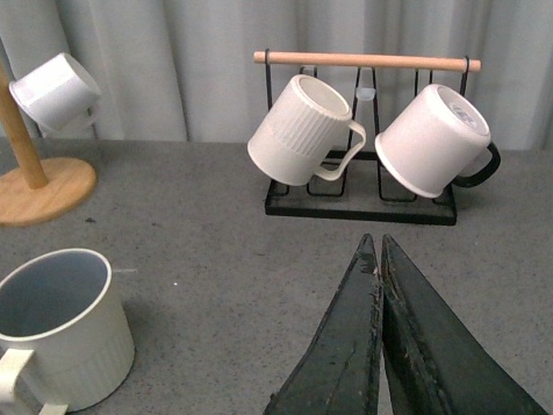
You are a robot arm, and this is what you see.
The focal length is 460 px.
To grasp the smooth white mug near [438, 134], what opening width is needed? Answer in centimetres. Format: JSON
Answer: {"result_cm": 11.0}
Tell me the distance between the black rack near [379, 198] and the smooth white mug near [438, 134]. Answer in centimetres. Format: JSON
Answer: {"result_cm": 15.1}
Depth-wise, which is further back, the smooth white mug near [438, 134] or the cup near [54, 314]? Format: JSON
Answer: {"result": "smooth white mug"}
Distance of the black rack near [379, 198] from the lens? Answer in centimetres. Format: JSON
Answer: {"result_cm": 57.0}
